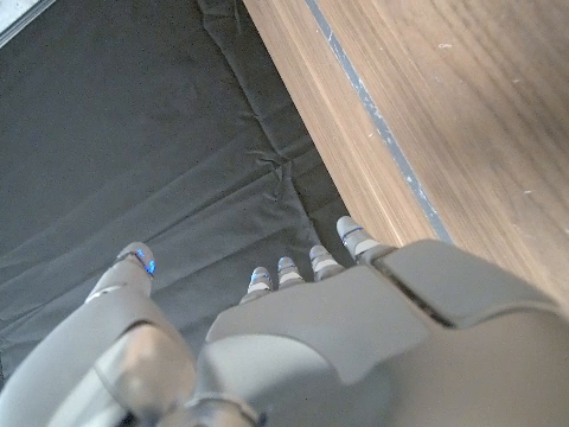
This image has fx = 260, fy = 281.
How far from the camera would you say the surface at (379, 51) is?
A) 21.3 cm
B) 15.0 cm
A)
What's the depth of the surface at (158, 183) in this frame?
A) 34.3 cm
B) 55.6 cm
B)
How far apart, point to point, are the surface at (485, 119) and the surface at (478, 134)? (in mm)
10 mm
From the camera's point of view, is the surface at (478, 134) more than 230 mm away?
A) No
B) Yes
A)
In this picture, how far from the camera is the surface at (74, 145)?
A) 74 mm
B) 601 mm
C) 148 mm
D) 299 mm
B)
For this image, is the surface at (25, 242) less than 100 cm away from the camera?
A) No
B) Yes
B)
